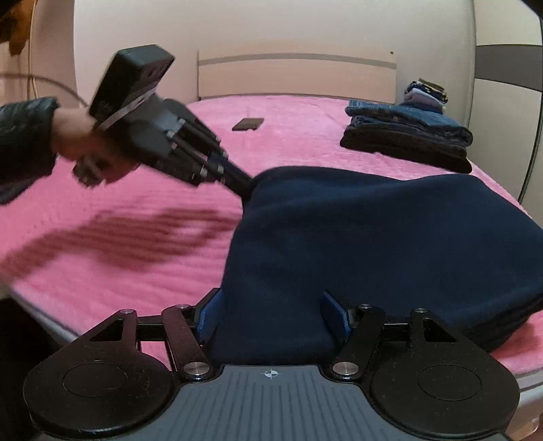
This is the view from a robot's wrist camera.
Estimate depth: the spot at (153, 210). around 0.342 m
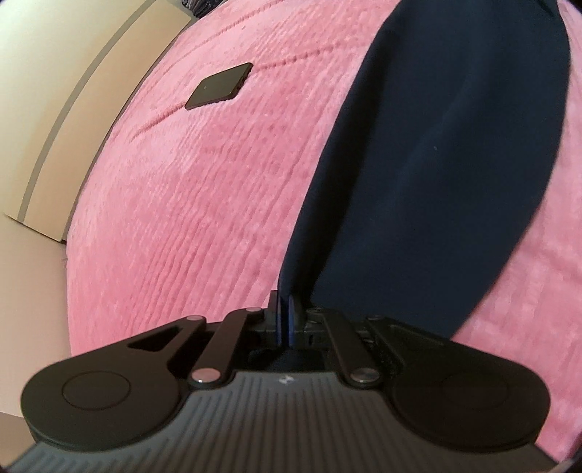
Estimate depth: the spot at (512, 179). around 0.099 m
